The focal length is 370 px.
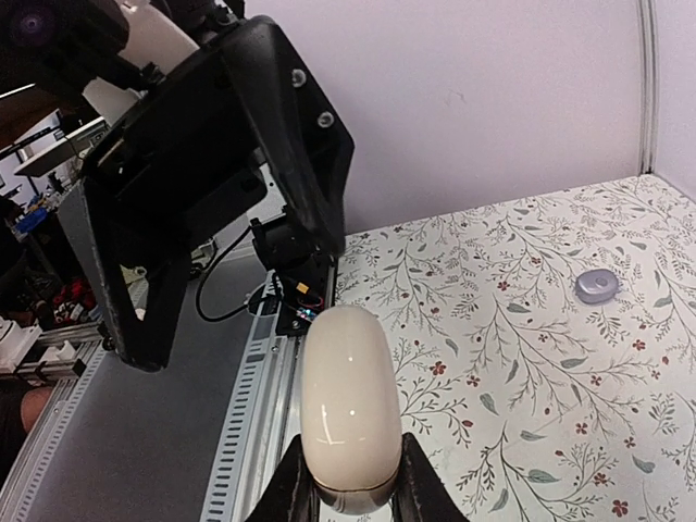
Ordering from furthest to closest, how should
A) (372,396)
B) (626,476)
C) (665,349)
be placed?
(665,349) → (626,476) → (372,396)

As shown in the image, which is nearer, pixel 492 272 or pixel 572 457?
pixel 572 457

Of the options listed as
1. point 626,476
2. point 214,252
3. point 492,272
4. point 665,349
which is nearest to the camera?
point 626,476

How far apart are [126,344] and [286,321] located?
44.4 cm

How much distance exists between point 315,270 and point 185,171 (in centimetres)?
43.0

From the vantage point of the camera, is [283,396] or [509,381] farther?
[283,396]

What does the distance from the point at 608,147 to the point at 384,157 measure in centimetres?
50.1

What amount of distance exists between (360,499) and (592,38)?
0.811 m

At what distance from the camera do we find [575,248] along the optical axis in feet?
1.648

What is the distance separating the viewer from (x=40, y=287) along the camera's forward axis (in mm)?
2313

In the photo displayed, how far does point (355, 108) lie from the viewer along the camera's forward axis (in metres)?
0.641

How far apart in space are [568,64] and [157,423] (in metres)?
0.927

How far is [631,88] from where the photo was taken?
1.859 ft

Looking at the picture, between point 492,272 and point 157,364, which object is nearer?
point 157,364

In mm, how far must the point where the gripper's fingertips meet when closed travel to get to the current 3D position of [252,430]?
361

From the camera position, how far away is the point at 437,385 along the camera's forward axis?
1.286 feet

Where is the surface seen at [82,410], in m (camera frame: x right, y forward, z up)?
(-0.460, 0.487, -0.261)

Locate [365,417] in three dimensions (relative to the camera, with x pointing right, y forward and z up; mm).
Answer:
(3, 70, -32)

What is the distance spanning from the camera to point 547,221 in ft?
1.901

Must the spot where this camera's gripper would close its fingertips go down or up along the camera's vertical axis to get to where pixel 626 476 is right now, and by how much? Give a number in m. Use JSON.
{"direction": "down", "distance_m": 0.146}

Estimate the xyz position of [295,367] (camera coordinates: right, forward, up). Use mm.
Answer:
(-71, 471, -142)

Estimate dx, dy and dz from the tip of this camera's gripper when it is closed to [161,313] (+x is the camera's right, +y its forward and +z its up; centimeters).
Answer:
(-6.9, 2.8, 3.3)

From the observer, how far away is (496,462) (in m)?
0.296

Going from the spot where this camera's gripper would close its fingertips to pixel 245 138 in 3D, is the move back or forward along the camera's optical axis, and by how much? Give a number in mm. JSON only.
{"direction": "forward", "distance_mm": 52}

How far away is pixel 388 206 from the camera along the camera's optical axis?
752 millimetres

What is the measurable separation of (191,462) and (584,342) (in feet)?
1.609

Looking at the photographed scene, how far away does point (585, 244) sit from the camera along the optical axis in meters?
0.505
